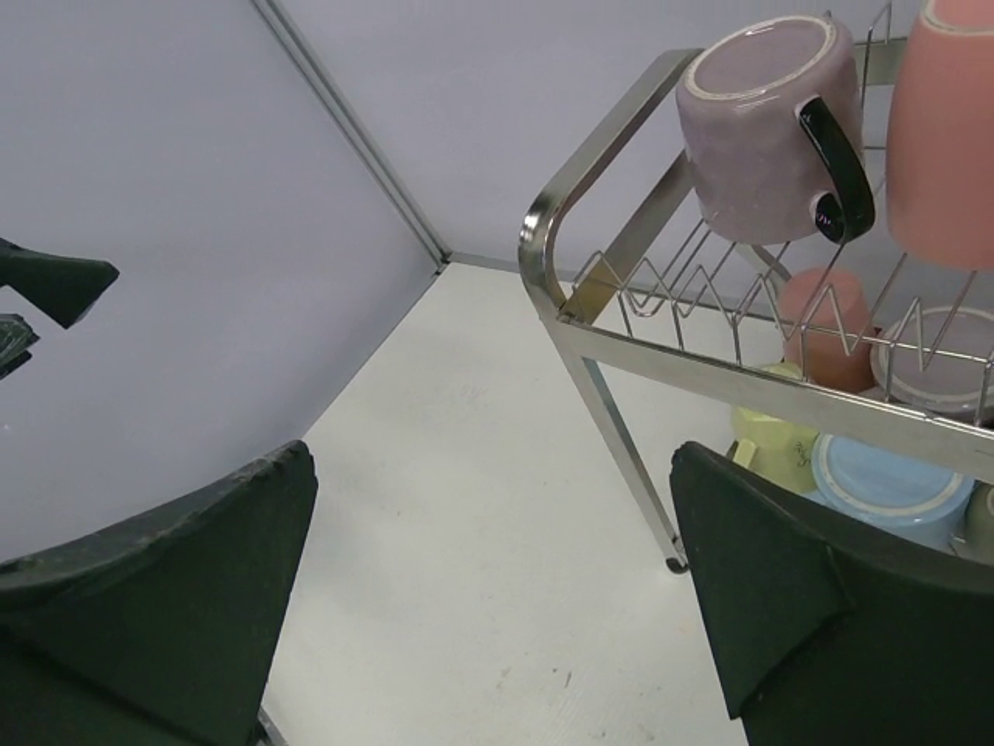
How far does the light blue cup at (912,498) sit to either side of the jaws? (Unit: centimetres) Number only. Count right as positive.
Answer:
28.8
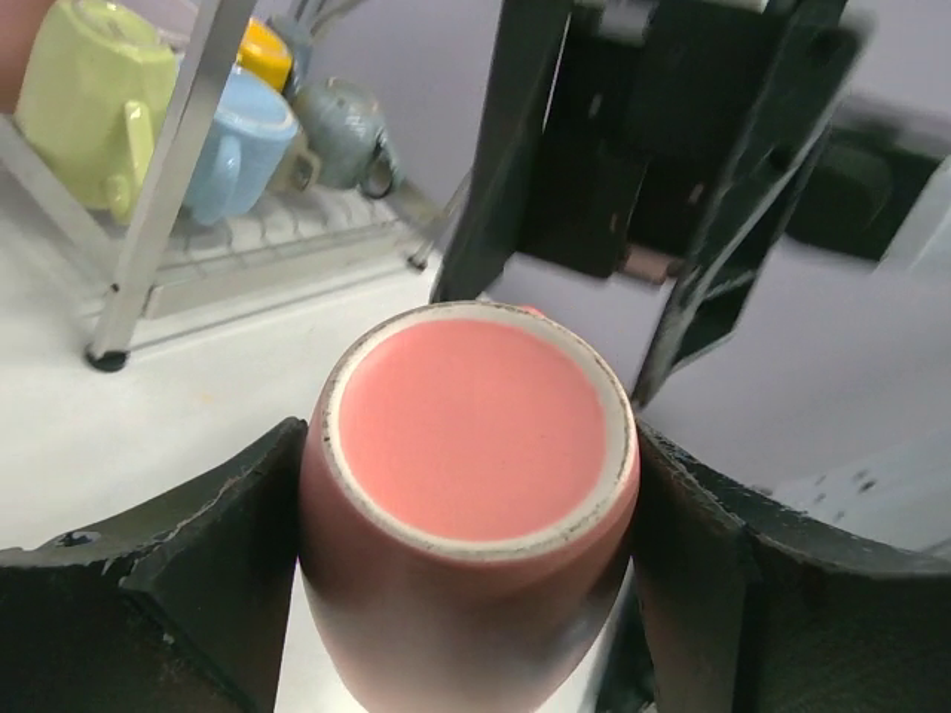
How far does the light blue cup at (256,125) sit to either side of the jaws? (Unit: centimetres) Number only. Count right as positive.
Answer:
-16.6
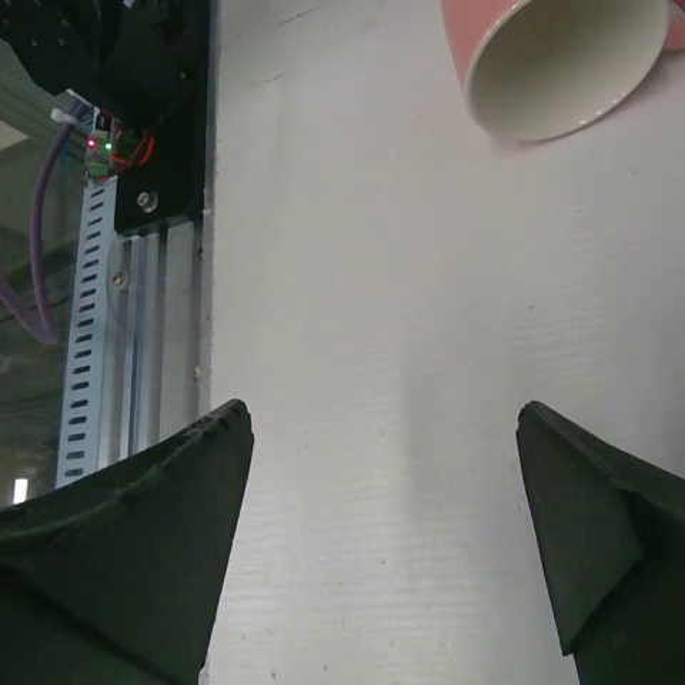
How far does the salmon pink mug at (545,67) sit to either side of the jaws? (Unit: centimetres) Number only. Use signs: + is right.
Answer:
7.6
